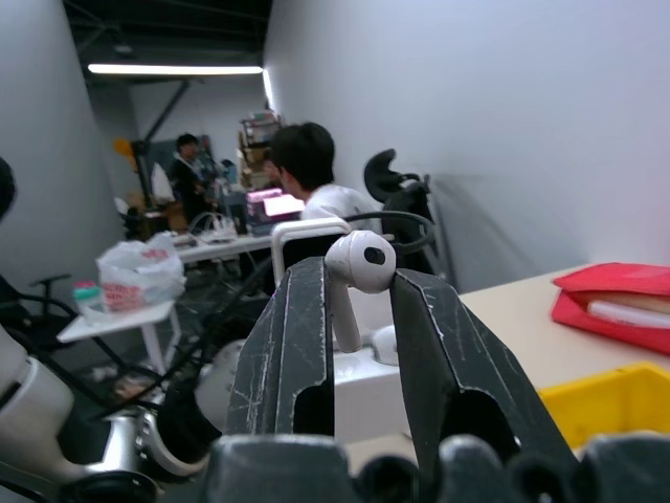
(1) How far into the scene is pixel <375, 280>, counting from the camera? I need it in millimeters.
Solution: about 97 millimeters
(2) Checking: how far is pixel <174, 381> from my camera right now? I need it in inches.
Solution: about 11.7 inches
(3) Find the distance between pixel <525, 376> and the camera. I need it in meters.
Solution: about 0.062 meters
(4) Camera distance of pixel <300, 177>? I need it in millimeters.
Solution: about 1256 millimeters
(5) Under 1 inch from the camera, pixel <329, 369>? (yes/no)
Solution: no
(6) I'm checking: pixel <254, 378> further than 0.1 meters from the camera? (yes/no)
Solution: no
